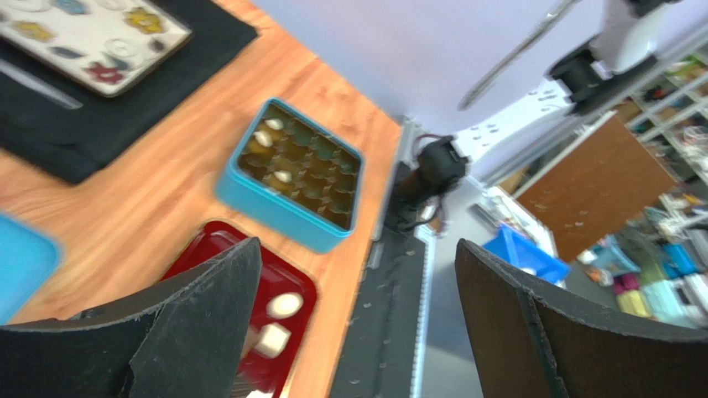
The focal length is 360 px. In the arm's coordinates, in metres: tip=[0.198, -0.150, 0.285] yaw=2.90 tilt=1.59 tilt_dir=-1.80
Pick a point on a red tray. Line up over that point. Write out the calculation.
Red tray: at (266, 371)
Going straight down, the gripper lands at: (185, 389)
Error right in the image ≈ 0.074 m
Error up in the image ≈ 0.030 m
Image right, in the arm's axes = (cos(yaw), sin(yaw)) = (cos(2.90), sin(2.90)) = (-0.971, 0.239)
Image up, in the arm's axes = (-sin(yaw), cos(yaw)) = (-0.239, -0.971)
Move = error right × image right + error up × image up = 0.074 × (-0.971, 0.239) + 0.030 × (-0.239, -0.971) = (-0.079, -0.011) m
New position = tip + move = (0.198, -0.150) + (-0.079, -0.011) = (0.119, -0.161) m
Length of the move = √((-0.079)² + (-0.011)²) = 0.080 m
Lined up to begin with (within 0.02 m)? 0.080 ≥ 0.02, so no
